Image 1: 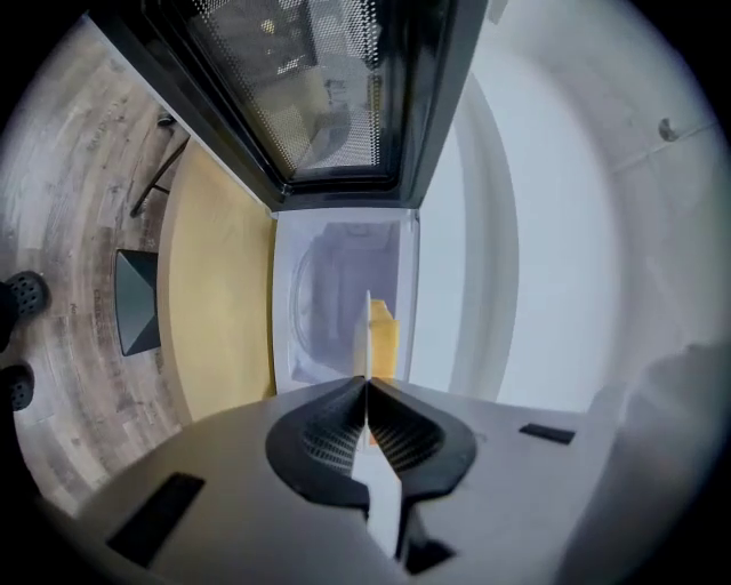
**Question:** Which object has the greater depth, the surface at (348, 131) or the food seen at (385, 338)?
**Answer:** the surface at (348, 131)

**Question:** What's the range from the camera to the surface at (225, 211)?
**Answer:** 18.1 cm

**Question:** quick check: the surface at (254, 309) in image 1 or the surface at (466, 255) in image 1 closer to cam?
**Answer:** the surface at (254, 309) in image 1

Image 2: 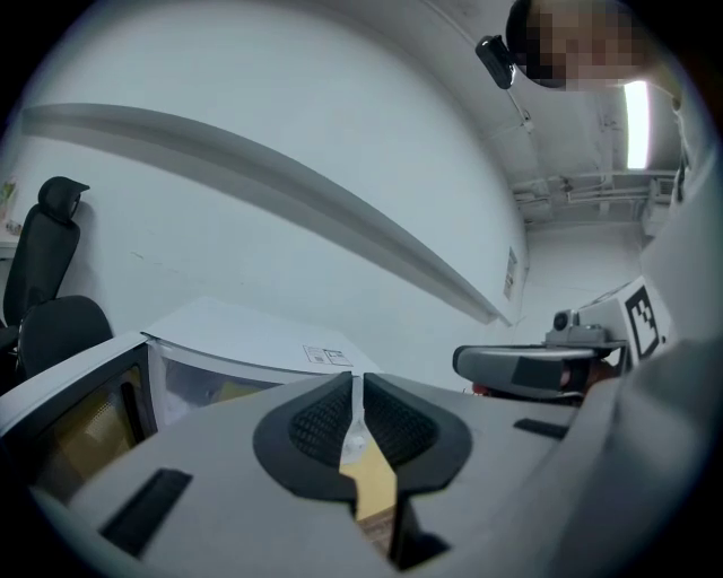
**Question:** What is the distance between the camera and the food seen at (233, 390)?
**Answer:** 31.2 cm

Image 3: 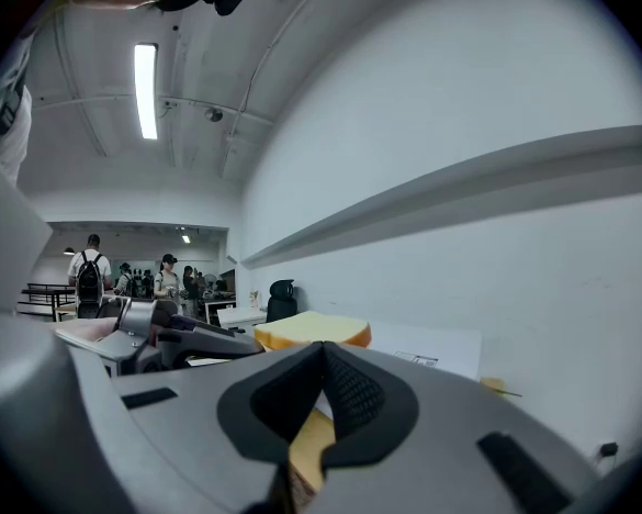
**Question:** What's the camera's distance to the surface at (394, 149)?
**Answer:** 58.7 cm

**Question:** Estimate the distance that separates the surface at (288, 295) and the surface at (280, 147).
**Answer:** 154.6 cm

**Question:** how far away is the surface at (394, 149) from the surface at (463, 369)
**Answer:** 75.4 cm

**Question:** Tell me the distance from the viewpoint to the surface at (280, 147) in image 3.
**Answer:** 159.8 cm

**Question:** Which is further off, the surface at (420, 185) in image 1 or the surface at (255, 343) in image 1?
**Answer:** the surface at (255, 343) in image 1

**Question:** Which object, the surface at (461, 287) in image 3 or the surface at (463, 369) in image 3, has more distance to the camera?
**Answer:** the surface at (461, 287) in image 3

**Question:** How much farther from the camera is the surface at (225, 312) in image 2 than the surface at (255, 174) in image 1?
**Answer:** 18.9 cm

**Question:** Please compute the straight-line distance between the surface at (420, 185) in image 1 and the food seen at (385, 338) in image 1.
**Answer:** 18.3 cm

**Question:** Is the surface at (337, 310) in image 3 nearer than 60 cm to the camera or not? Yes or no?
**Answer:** no

